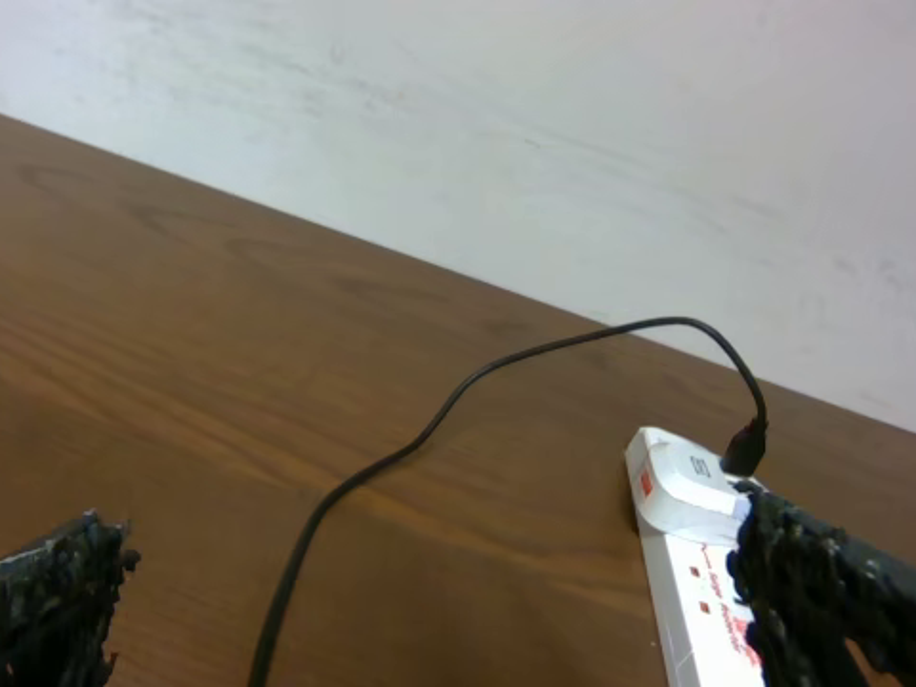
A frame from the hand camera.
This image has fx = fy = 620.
the white adapter at x=691, y=508 sideways distance from gripper ... 14.5 cm to the right
